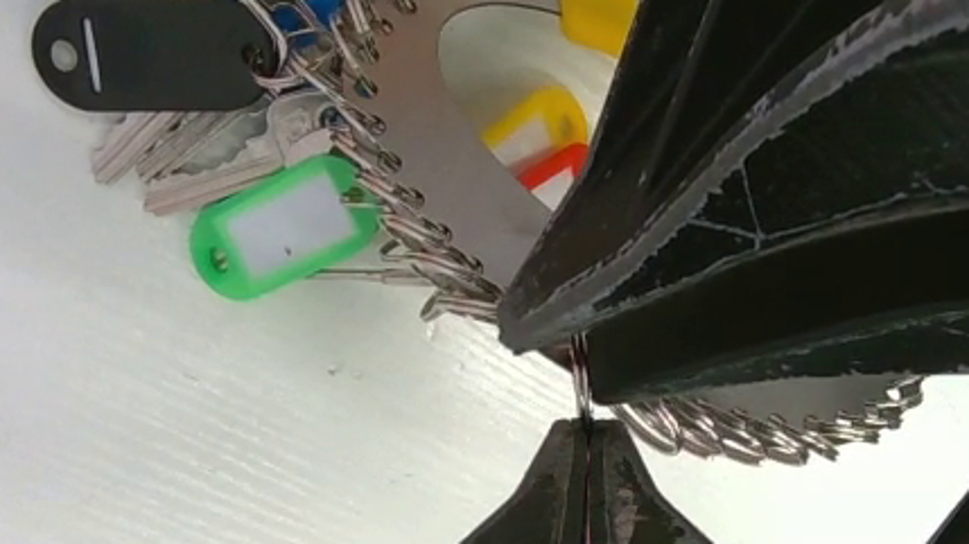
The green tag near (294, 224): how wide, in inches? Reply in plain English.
Side to side, the width of the green tag near (294, 224) is about 0.9 inches.

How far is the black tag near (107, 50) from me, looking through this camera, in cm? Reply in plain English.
From the lens, the black tag near (107, 50) is about 17.5 centimeters away.

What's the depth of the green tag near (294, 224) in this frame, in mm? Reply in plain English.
The z-distance from the camera to the green tag near (294, 224) is 200 millimeters.

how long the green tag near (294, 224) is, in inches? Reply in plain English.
A ruler laid along the green tag near (294, 224) would read about 1.5 inches.

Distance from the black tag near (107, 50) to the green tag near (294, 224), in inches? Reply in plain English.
The estimated distance from the black tag near (107, 50) to the green tag near (294, 224) is 2.0 inches.

